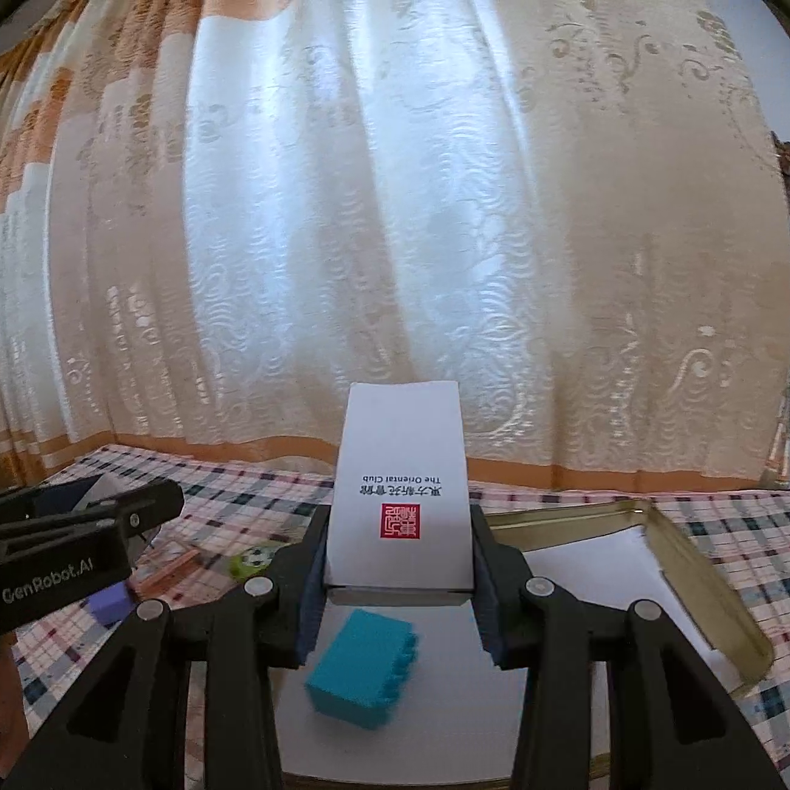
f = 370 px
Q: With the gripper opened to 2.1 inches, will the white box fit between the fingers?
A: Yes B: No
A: A
